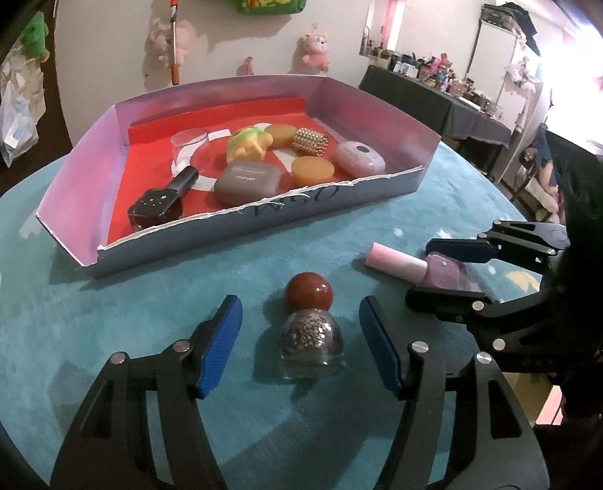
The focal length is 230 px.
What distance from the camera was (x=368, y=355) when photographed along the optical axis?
0.379ft

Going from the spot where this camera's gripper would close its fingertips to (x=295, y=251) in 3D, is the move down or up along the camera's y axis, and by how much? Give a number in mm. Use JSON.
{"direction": "up", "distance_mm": 27}

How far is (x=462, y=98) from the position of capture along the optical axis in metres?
1.007

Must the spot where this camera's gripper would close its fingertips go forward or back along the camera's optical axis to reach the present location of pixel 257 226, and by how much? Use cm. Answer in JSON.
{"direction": "forward", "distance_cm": 2.3}

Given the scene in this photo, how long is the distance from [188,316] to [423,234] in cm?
19.2

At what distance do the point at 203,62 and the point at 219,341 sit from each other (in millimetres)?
1274

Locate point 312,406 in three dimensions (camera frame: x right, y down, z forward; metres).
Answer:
(0.007, 0.083, 0.095)

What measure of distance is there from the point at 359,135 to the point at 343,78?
1.292 meters

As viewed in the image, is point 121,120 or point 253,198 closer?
point 253,198

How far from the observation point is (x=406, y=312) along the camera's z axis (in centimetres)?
13.5

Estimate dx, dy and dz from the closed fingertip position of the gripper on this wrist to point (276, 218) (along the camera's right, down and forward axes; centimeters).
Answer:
(-1.5, -5.0, 2.3)

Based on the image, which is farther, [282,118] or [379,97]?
[379,97]

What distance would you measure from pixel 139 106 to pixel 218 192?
0.662 ft

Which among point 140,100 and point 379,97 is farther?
point 379,97

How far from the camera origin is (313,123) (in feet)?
0.976

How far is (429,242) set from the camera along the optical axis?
164 mm

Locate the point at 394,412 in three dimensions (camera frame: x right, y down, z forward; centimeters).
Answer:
(5.1, 9.3, 9.3)

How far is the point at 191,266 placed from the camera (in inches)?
5.47

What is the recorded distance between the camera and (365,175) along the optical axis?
208 millimetres

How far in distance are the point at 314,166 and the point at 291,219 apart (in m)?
0.061

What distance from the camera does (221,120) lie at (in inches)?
10.69

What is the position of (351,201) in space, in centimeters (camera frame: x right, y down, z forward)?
(4.1, -3.1, 18.1)

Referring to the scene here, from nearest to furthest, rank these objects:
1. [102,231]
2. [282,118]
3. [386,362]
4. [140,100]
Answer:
[386,362] → [102,231] → [140,100] → [282,118]

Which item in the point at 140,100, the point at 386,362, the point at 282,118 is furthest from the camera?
the point at 282,118

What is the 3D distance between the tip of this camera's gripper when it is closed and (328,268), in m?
0.033

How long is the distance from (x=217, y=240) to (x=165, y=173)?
0.386ft

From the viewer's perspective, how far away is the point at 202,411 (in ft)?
0.279
